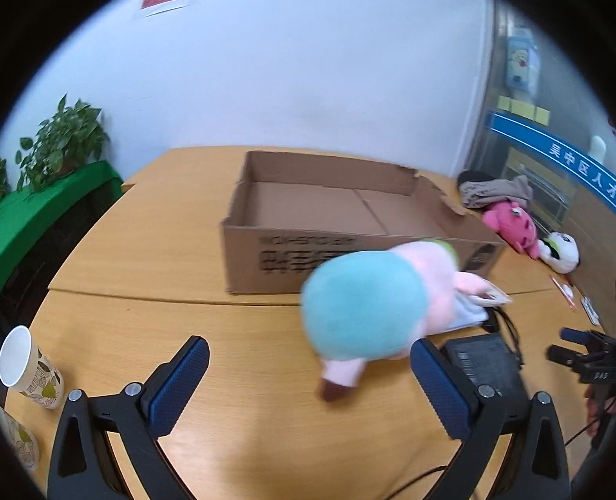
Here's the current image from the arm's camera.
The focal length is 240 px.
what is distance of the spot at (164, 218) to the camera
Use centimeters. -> 40 cm.
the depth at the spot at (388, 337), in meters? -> 0.16 m.
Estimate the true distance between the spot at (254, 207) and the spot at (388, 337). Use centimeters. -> 35 cm.
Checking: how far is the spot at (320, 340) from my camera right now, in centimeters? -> 17 cm.
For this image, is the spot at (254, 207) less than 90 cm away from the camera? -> Yes.
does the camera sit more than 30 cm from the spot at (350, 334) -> No.
